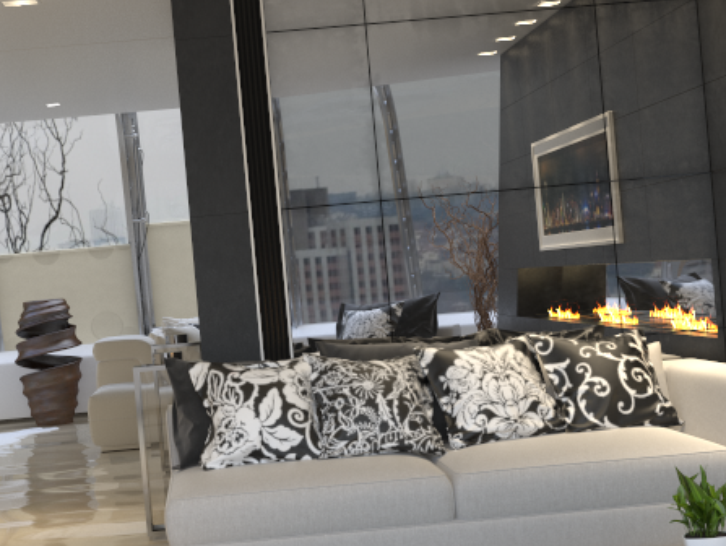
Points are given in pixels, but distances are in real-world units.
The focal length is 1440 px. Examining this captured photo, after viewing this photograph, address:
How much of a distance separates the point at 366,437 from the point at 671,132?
2.34 meters

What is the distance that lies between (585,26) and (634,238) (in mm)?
1077

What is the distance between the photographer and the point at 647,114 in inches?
289

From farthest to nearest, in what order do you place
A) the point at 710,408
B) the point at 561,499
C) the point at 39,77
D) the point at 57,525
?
the point at 39,77
the point at 57,525
the point at 710,408
the point at 561,499

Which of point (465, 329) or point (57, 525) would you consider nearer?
point (465, 329)

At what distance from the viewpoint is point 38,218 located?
14620 mm

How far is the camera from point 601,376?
6593mm

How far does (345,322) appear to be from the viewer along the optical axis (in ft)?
23.5

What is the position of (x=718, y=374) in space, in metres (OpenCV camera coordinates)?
(1.53, 0.44, 6.40)

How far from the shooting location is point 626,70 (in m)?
7.32

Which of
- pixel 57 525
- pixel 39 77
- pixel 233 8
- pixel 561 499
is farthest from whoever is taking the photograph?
pixel 39 77

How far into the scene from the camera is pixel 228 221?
7097 millimetres

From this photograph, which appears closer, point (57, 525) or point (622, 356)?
point (622, 356)

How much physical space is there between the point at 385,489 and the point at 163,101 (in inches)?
299

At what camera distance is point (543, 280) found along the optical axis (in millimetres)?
7266

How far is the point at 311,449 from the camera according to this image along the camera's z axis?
20.5 feet

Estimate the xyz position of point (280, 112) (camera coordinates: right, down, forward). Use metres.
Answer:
(-0.41, -0.79, 7.13)

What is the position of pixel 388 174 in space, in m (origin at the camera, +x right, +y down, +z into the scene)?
(0.12, -0.49, 7.19)

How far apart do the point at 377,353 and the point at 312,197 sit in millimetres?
916

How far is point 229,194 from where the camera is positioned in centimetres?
710

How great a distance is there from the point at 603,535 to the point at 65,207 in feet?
32.1

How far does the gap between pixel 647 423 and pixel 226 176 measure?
2.32 m

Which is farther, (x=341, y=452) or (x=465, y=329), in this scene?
(x=465, y=329)
